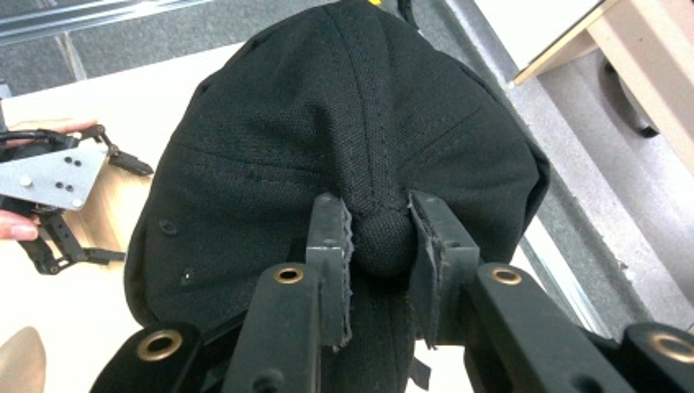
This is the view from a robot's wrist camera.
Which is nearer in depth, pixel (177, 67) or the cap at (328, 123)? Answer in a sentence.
Comparing pixel (177, 67) and the cap at (328, 123), the smaller distance from the camera belongs to the cap at (328, 123).
